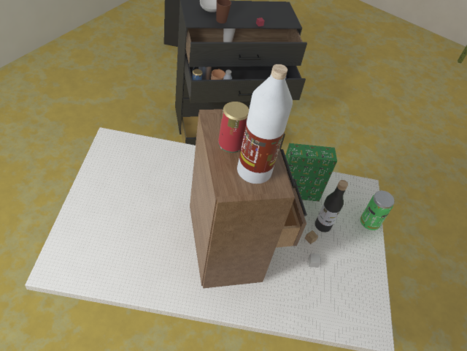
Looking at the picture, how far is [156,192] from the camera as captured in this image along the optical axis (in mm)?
1626

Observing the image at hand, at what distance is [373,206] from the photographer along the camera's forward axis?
1.56 m

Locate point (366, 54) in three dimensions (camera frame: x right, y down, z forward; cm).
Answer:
(112.6, -102.1, 393.9)

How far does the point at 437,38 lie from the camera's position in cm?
426.3

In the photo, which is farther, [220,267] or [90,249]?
[90,249]

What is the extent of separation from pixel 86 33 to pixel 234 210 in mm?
2989

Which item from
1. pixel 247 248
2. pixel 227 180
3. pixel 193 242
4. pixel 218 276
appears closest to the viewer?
pixel 227 180

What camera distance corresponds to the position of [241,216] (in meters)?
1.15

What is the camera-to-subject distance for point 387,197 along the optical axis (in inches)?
61.38

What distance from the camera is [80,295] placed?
4.440 ft

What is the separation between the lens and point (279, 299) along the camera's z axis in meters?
1.43

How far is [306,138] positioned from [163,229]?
1.85 metres

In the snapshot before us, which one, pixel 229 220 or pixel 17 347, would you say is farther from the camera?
pixel 17 347

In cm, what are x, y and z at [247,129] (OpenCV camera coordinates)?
(3.2, -10.2, 104.0)

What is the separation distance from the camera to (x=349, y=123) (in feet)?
10.93

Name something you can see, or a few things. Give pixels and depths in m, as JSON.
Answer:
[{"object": "can", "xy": [233, 126], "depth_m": 1.121}, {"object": "box", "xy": [311, 168], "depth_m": 1.559}]

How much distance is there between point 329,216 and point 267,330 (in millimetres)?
425

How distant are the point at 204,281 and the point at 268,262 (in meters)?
0.20
